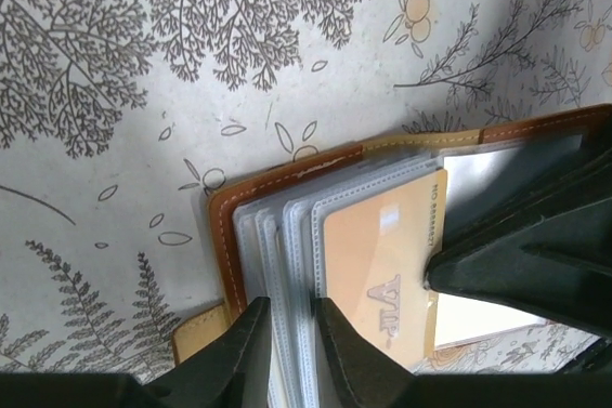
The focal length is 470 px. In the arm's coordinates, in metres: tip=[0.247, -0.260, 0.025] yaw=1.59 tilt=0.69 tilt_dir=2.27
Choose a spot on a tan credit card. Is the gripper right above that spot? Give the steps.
Tan credit card: at (383, 234)
Going straight down, the gripper lands at: (294, 300)
Error right in the picture ≈ 0.032 m
Error up in the picture ≈ 0.017 m
Picture right, in the arm's axes = (cos(yaw), sin(yaw)) = (cos(1.59), sin(1.59)) = (-0.019, 1.000)
Picture up, in the arm's axes = (-sin(yaw), cos(yaw)) = (-1.000, -0.019)
Move = error right × picture right + error up × picture up = 0.032 × (-0.019, 1.000) + 0.017 × (-1.000, -0.019) = (-0.018, 0.032) m
Target = tip + move = (0.247, -0.260) + (-0.018, 0.032) = (0.229, -0.228) m
Distance to move = √((-0.018)² + 0.032²) = 0.037 m
Lined up (within 0.02 m)? 0.037 ≥ 0.02, so no
